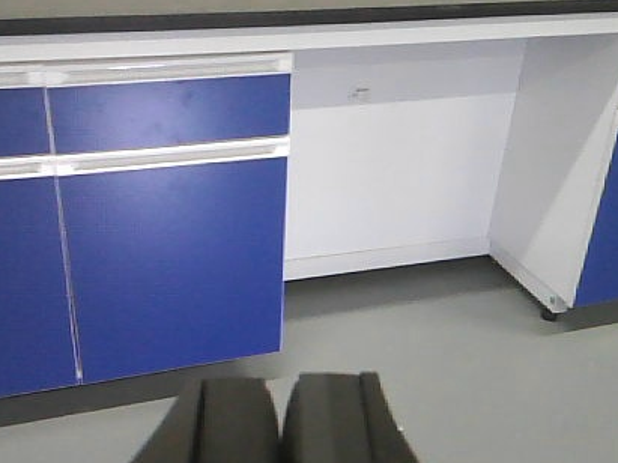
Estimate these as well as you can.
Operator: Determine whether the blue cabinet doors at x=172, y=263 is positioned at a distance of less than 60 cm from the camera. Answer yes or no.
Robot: No.
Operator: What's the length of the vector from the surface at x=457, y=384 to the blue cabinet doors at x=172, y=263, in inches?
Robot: 26.0 in.
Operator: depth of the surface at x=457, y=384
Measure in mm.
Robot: 1565 mm.
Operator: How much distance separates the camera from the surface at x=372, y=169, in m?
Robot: 1.778 m.
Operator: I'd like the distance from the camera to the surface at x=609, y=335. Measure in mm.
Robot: 1760 mm.
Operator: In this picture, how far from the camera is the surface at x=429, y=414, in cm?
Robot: 147.4 cm.
